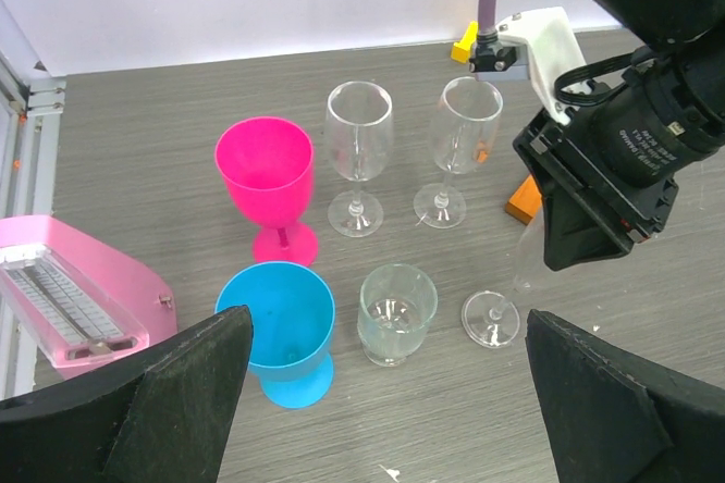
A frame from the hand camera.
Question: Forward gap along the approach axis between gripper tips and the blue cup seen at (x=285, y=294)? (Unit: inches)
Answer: 5.6 inches

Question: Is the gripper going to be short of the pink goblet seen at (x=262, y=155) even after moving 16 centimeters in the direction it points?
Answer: yep

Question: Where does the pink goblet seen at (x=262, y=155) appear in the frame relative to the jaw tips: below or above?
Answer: above

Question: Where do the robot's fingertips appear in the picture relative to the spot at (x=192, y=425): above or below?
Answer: above

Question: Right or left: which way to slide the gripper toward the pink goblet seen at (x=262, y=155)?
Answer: left

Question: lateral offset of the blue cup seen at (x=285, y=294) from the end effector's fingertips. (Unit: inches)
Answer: left 3.4 inches

